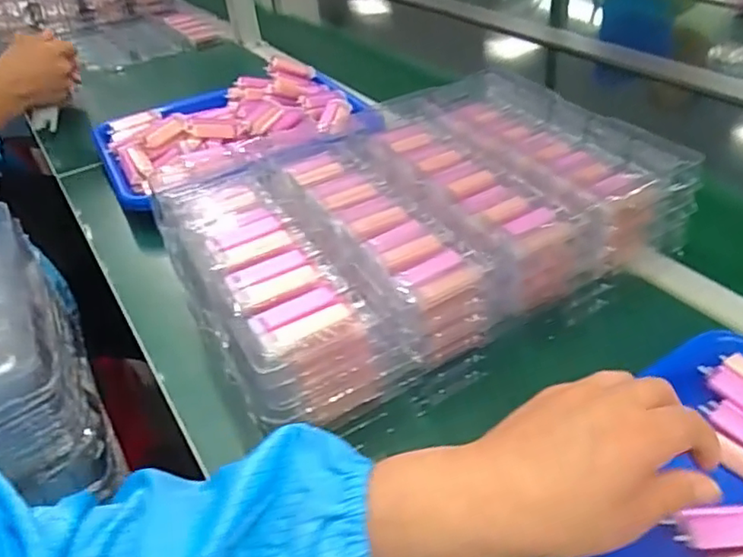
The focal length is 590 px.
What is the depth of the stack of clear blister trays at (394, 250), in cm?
54.9
